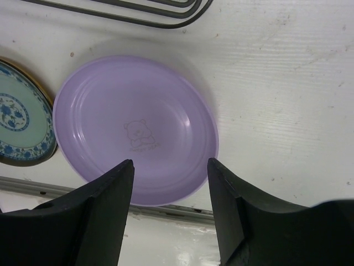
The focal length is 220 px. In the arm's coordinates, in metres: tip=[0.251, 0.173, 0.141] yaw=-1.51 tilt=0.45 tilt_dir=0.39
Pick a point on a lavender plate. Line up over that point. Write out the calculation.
Lavender plate: at (135, 130)
Spot straight below the gripper: (189, 108)
Offset right in the picture: about -0.067 m
Offset up in the picture: about -0.032 m
Picture right, in the arm's axes = (cos(yaw), sin(yaw)) = (cos(-1.51), sin(-1.51)) = (0.061, -0.998)
Picture up, in the arm's axes = (-sin(yaw), cos(yaw)) = (0.998, 0.061)
Move = offset right * picture right + offset up * picture up = -0.067 * (0.061, -0.998) + (-0.032) * (0.998, 0.061) = (-0.036, 0.065) m
Target = tip + move = (0.251, 0.173) + (-0.036, 0.065) = (0.215, 0.238) m
Length of the move = sqrt((-0.036)^2 + 0.065^2) = 0.074 m
Already lined up (within 0.02 m)? 0.074 >= 0.02, so no
